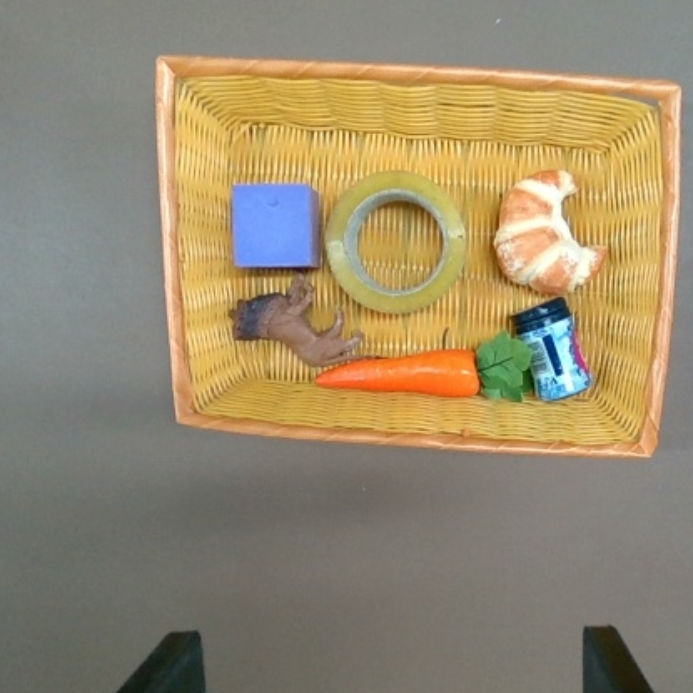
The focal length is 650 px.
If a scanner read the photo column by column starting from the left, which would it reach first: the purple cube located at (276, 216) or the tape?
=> The purple cube.
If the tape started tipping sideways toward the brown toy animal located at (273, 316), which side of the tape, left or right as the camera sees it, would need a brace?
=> Left.
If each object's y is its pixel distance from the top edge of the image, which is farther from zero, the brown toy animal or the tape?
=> The brown toy animal.
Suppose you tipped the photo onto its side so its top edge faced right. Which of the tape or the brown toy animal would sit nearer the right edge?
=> The tape.
